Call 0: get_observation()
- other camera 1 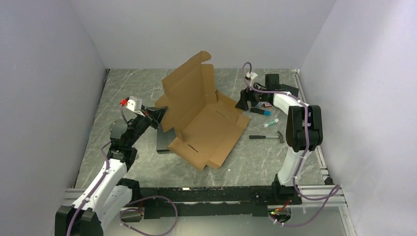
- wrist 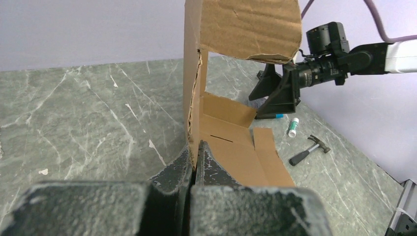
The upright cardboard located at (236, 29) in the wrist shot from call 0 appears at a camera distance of eleven centimetres.
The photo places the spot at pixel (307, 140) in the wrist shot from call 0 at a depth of sixty-three centimetres.
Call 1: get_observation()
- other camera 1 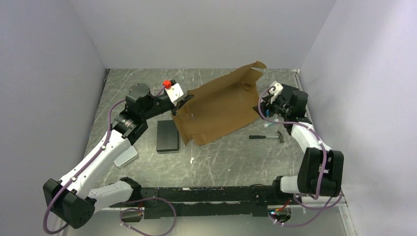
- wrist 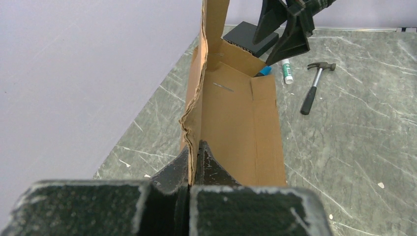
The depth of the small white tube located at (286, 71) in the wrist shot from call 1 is fifty-seven centimetres.
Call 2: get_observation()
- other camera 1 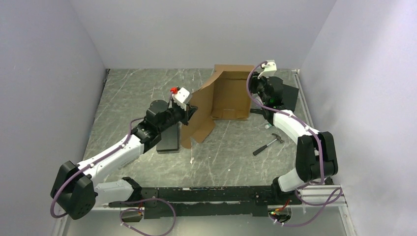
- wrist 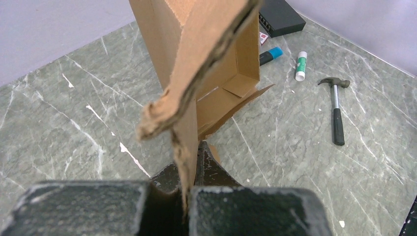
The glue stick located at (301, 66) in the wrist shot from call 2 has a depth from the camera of forty-eight centimetres.
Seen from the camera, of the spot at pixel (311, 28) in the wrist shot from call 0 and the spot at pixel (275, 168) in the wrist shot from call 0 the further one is the spot at pixel (311, 28) in the wrist shot from call 0.
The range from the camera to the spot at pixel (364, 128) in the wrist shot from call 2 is forty-three centimetres.
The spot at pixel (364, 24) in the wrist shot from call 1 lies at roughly sixty-one centimetres from the camera.
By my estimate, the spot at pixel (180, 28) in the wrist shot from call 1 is seventy-six centimetres from the camera.
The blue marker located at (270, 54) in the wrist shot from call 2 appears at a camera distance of fifty centimetres.
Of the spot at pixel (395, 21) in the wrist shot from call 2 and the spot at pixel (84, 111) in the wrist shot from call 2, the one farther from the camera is the spot at pixel (395, 21) in the wrist shot from call 2.
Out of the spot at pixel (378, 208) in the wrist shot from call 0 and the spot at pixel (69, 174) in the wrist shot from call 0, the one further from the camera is the spot at pixel (378, 208) in the wrist shot from call 0.
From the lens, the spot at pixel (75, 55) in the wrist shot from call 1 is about fifty centimetres away.
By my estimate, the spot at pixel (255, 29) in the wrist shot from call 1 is seventy centimetres from the camera.
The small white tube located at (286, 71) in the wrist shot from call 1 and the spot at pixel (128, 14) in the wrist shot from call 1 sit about forty-six centimetres from each other.
